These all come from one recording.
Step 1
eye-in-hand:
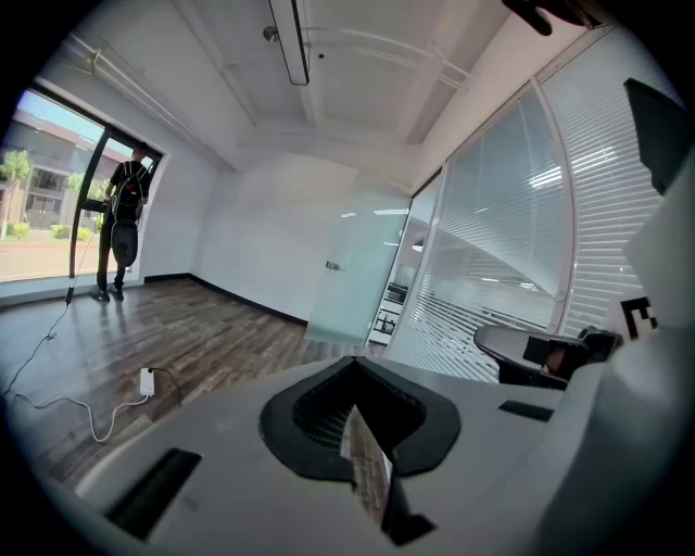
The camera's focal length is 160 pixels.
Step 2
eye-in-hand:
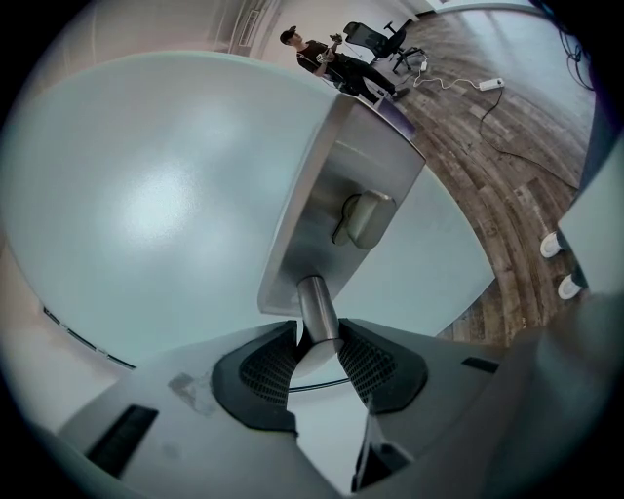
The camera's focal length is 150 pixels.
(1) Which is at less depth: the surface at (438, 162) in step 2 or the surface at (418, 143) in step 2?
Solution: The surface at (438, 162) in step 2.
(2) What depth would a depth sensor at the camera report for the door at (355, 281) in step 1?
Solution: 2.10 metres.
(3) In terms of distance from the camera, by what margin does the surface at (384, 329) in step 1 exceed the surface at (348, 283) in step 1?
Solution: 0.49 metres.
